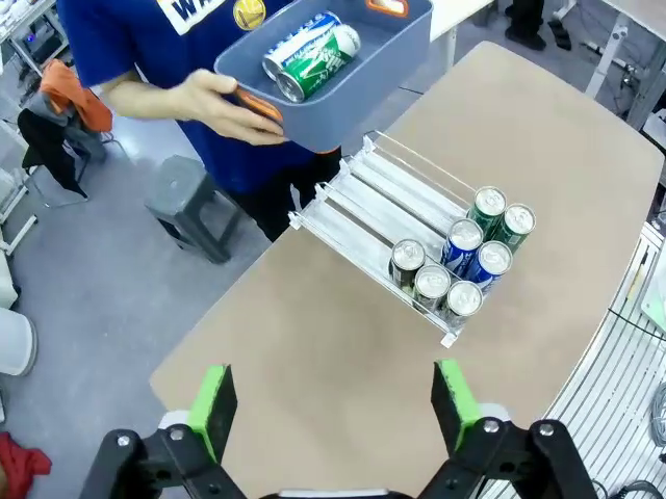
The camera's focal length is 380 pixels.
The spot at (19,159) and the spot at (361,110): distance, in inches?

Straight line: 127.5in.

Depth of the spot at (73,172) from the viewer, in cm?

Depth: 180.8cm.

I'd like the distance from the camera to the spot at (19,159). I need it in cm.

Estimated at 223.7cm.

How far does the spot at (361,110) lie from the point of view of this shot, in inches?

It's about 18.0in away.

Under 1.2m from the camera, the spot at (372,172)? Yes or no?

Yes

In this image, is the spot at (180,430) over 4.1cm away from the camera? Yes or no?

Yes

